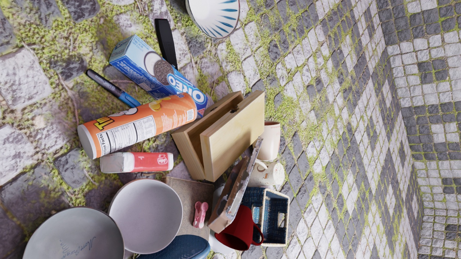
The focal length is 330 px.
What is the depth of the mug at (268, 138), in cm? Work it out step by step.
Edge pixels: (272, 121), (267, 161)
Physical size ≈ 11.8 cm
Size in the image = sqrt((272 - 267)^2 + (161 - 121)^2) = 40 px
Depth = focal length * physical size / size in the image = 330 * 11.8 / 40 = 97.4 cm
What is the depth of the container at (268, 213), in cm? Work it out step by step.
Edge pixels: (265, 188), (265, 246)
Physical size ≈ 16.0 cm
Size in the image = 246 - 188 = 58 px
Depth = focal length * physical size / size in the image = 330 * 16.0 / 58 = 91.0 cm
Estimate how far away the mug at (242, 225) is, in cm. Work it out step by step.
Edge pixels: (250, 208), (220, 242)
Physical size ≈ 10.8 cm
Size in the image = sqrt((250 - 220)^2 + (242 - 208)^2) = 45 px
Depth = focal length * physical size / size in the image = 330 * 10.8 / 45 = 79.2 cm
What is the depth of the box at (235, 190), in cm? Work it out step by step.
Edge pixels: (258, 137), (216, 232)
Physical size ≈ 24.2 cm
Size in the image = sqrt((258 - 216)^2 + (232 - 137)^2) = 104 px
Depth = focal length * physical size / size in the image = 330 * 24.2 / 104 = 76.8 cm
